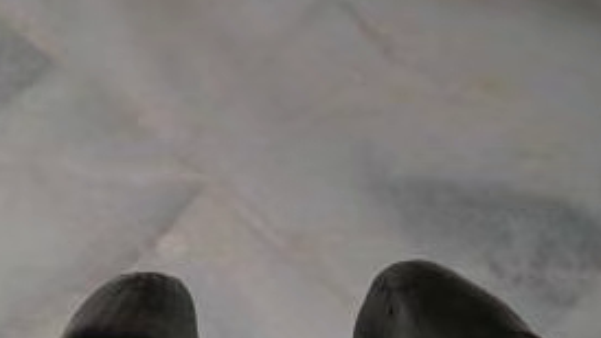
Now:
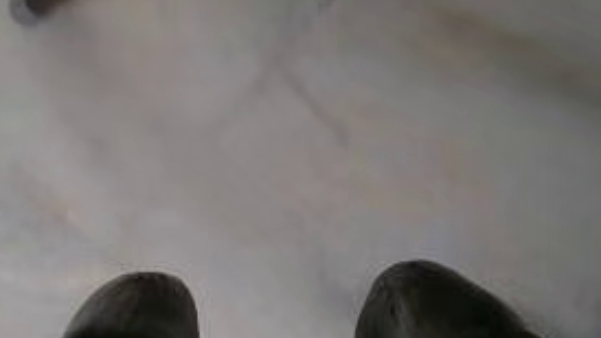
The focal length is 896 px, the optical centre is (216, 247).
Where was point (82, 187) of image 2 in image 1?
[152, 93]
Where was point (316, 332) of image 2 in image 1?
[364, 217]
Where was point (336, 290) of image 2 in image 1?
[382, 182]
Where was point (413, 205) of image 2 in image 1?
[453, 109]
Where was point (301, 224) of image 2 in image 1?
[351, 125]
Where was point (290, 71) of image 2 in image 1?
out of view
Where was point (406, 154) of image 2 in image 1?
[446, 66]
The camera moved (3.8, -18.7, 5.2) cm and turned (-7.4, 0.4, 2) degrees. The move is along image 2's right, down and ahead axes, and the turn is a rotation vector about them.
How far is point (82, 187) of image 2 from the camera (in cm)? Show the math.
In image 1: (152, 93)
Lens distortion: small
With the camera's turn undone = (152, 93) rotated by (7.4, -0.4, -2) degrees = (136, -27)
Disparity in y = -27 - 187 = -214 px
Pixels from centre = -27 - 247 = -274 px
Depth = (focal length * move down - pixels from centre * move ahead) / disparity = (896 * (-18.7) - (-274) * 5.2) / (-214) = (-16755.2 - (-1424.8)) / (-214) = -15330.4 / (-214) = 71.6 cm
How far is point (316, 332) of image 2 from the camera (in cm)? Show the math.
In image 1: (364, 217)
Lens distortion: small
With the camera's turn undone = (364, 217) rotated by (7.4, -0.4, -2) degrees = (356, 95)
Disparity in y = 95 - 332 = -237 px
Pixels from centre = 95 - 247 = -152 px
Depth = (focal length * move down - pixels from centre * move ahead) / disparity = (896 * (-18.7) - (-152) * 5.2) / (-237) = (-16755.2 - (-790.4)) / (-237) = -15964.8 / (-237) = 67.4 cm
